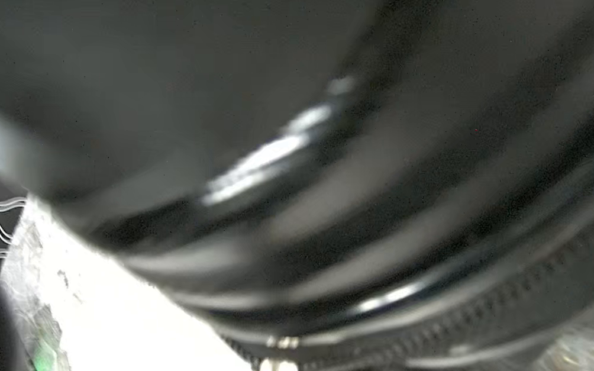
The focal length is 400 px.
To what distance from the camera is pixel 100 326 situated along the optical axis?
0.328 meters

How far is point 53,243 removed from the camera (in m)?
0.442

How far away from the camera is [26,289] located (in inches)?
17.82

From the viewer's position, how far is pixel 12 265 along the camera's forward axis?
1.673 feet

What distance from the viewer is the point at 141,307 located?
30.0 centimetres

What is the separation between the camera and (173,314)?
0.895 feet

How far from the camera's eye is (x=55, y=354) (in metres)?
0.361

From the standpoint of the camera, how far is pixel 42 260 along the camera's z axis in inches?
17.67
